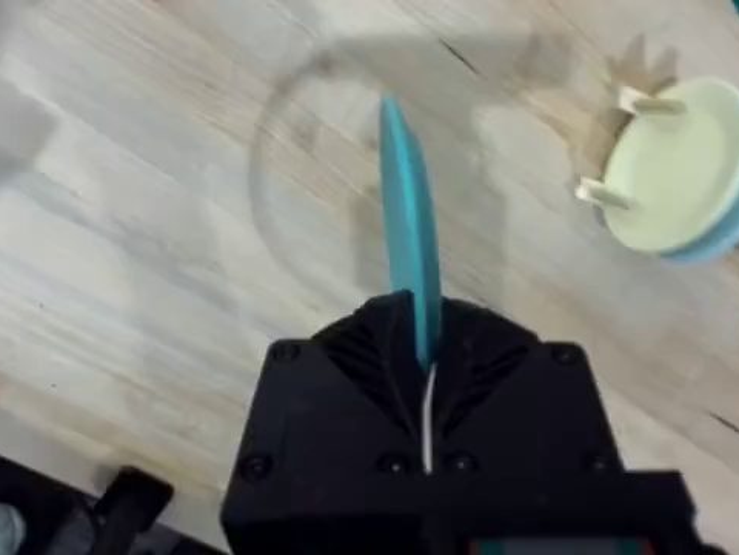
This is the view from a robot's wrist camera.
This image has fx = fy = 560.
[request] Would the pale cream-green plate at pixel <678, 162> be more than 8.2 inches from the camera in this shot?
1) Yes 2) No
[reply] 1
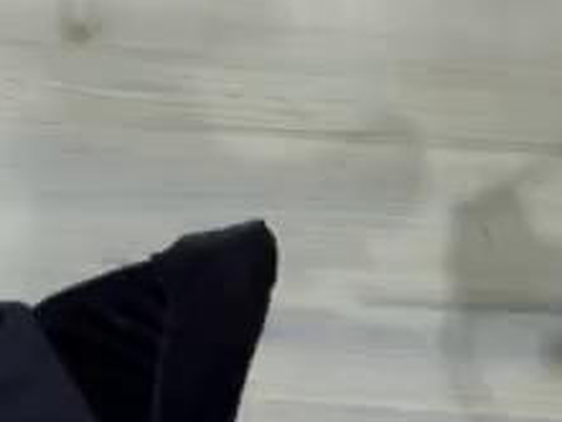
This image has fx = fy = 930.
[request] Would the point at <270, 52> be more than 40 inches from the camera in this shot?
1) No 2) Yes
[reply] 1
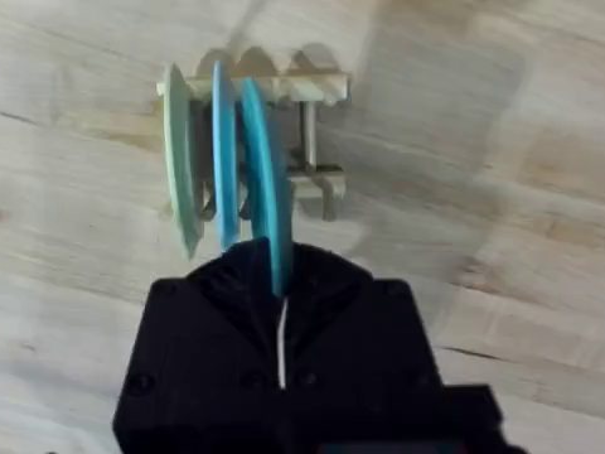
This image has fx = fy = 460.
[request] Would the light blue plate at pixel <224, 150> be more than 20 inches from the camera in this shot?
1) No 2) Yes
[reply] 1
